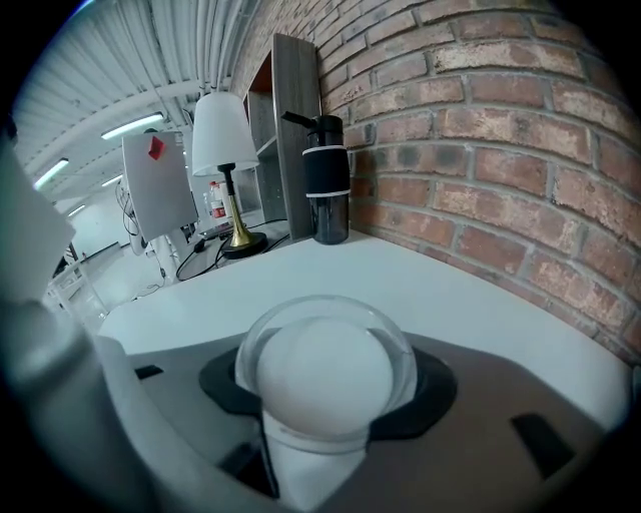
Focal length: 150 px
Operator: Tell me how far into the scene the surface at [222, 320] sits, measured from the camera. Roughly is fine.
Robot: That's 0.16 m.
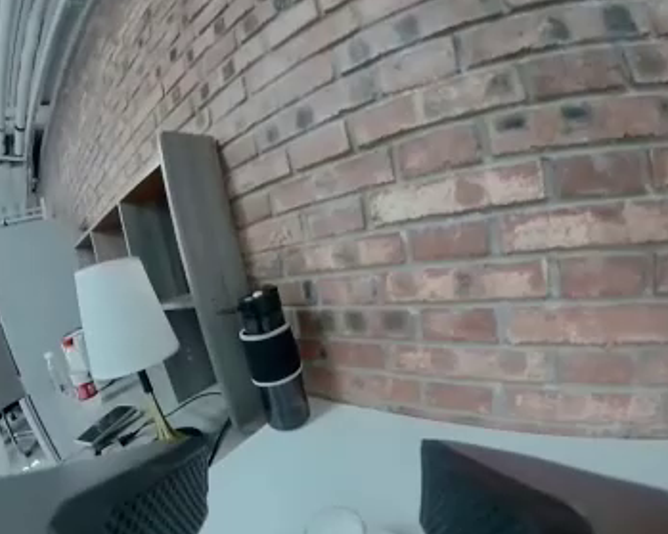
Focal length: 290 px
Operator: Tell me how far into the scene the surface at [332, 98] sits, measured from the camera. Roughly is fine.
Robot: That's 0.43 m.
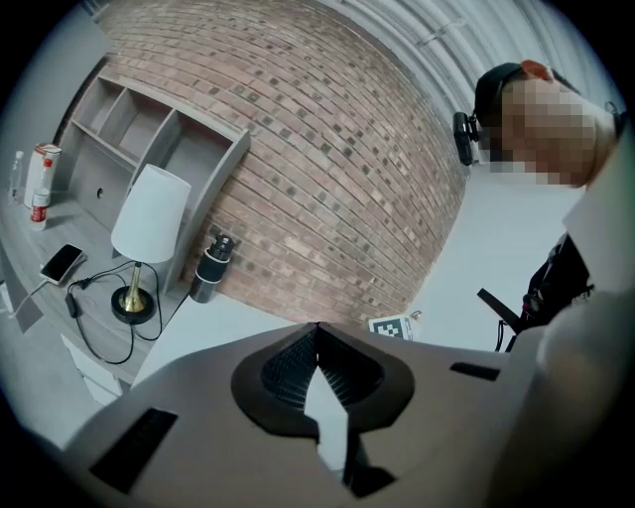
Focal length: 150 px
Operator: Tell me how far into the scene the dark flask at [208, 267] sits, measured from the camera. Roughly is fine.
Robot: That's 0.42 m.
